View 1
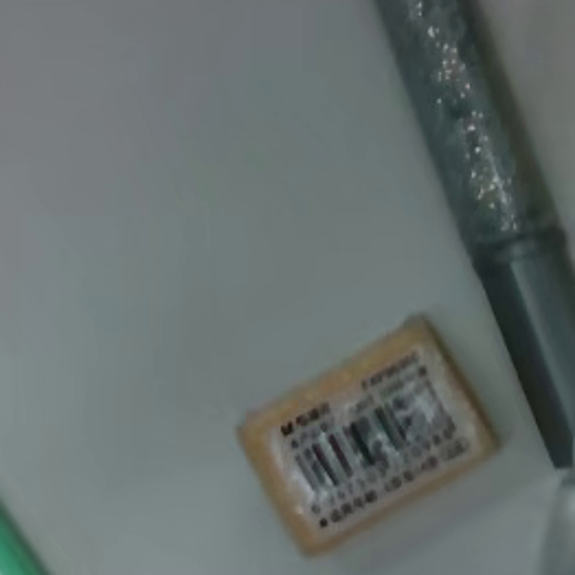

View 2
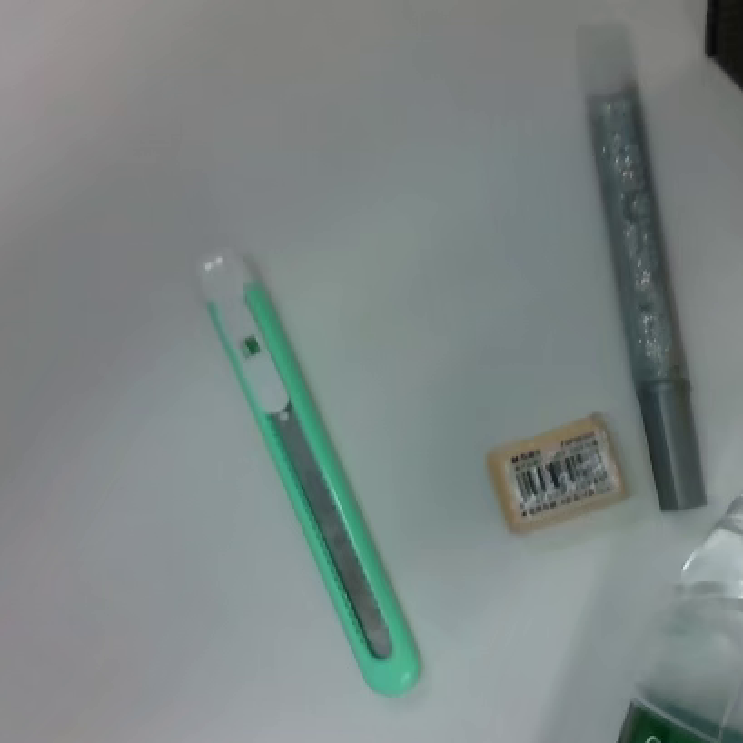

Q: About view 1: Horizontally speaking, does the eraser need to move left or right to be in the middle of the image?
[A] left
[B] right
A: [A]
